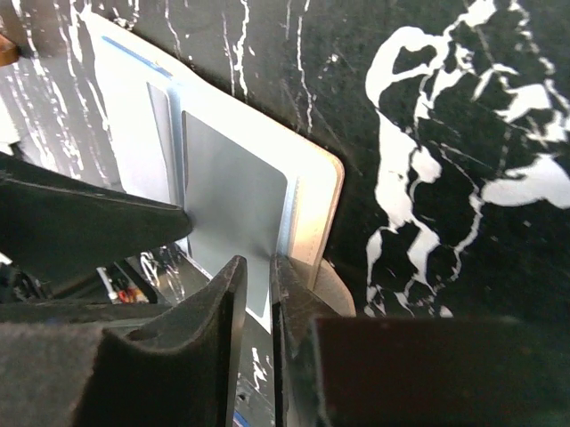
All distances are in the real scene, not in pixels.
**Question:** Distance between point (370, 65) and point (185, 201) please
No need to be exact. Reply in plain English.
**Answer:** Approximately 12 cm.

**Question:** Distance of point (143, 129) from the lens? No need to be exact. Reply in plain English.
**Answer:** About 20 cm.

**Question:** Give me the depth of point (139, 255). No need to be exact. Reply in plain English.
**Answer:** Close to 32 cm.

**Question:** When you look at this picture and think about how far things are from the camera, which would you say is nearer, point (370, 65) or point (137, 76)? Reply in plain English.
**Answer:** Point (370, 65) is closer to the camera.

**Question:** Is point (185, 201) further away from the camera than point (418, 241)? (Y/N)
**Answer:** Y.

**Question:** please estimate depth for point (503, 149)
No need to be exact. Reply in plain English.
**Answer:** The camera is 8 cm from point (503, 149).

**Question:** How much is the distance from point (418, 241) to point (143, 129)? No need to be exact. Reply in plain English.
**Answer:** That's roughly 15 cm.

**Question:** how far away is point (137, 76) from point (503, 149)
No need to be exact. Reply in plain English.
**Answer:** About 16 cm apart.

